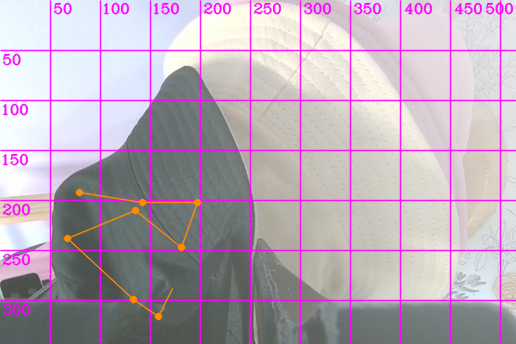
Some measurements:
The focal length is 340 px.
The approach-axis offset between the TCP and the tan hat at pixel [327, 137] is 33 mm.
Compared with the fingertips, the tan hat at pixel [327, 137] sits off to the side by 37 mm to the right.
